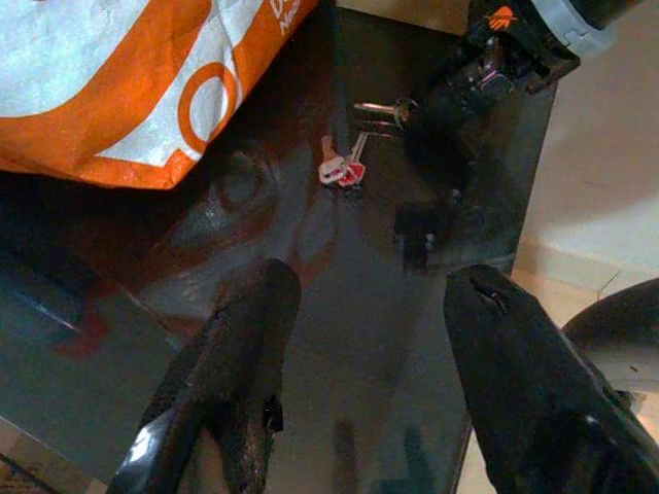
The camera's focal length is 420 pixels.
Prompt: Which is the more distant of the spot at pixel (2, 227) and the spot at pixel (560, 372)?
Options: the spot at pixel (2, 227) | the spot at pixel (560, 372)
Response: the spot at pixel (2, 227)

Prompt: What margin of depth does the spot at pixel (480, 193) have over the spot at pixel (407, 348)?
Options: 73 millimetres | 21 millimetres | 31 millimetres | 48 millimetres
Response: 48 millimetres

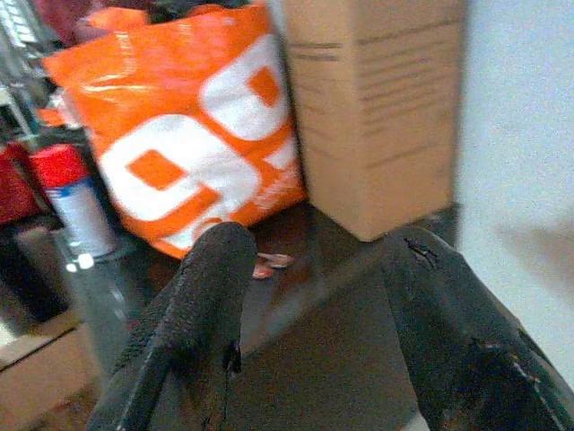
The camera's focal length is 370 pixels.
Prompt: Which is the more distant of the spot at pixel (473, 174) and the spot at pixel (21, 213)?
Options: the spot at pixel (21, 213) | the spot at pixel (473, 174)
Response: the spot at pixel (21, 213)

